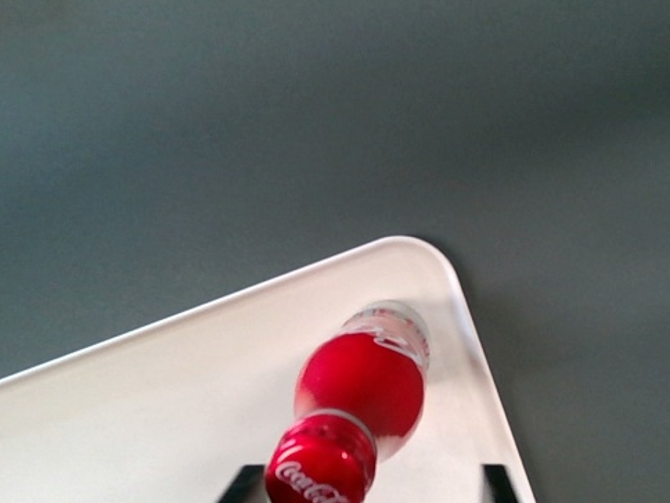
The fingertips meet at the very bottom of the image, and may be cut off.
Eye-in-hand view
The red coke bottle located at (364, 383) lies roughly 3.7 cm from the fingertips.
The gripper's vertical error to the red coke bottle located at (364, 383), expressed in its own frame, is 2.3 cm up.
